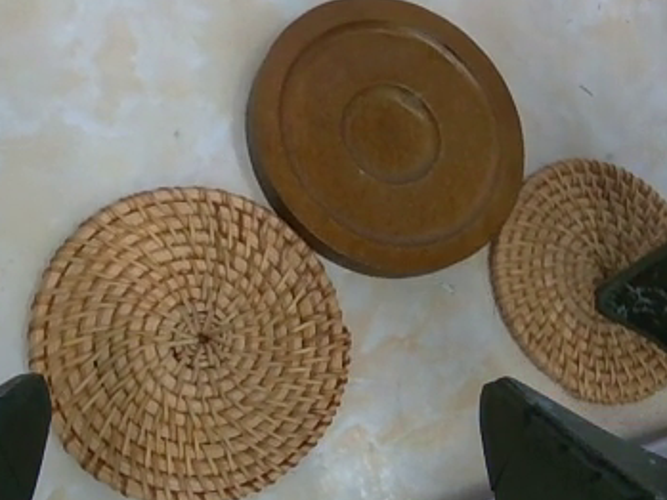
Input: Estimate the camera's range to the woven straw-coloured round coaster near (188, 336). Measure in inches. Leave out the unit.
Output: 9.8
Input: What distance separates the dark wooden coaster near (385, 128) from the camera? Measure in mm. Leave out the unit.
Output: 279
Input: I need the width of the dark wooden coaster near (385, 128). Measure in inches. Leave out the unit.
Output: 4.3
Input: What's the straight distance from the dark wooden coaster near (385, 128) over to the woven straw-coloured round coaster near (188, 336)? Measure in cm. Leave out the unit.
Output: 10.9
